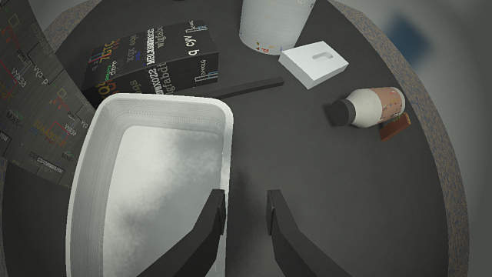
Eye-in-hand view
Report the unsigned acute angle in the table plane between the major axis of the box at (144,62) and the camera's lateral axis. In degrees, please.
~21 degrees
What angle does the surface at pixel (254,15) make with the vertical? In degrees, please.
~2 degrees
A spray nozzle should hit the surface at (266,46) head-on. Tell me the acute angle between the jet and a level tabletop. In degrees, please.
~3 degrees
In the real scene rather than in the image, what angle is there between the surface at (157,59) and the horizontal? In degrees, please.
~1 degree
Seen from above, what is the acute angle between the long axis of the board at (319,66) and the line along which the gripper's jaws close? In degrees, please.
~37 degrees
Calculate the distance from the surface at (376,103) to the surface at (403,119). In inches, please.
~2.2 inches
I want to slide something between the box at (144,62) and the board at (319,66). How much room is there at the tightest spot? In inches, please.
~3.8 inches
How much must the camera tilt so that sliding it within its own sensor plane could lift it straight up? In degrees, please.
~63 degrees
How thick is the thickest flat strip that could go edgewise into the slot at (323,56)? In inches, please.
~0.6 inches
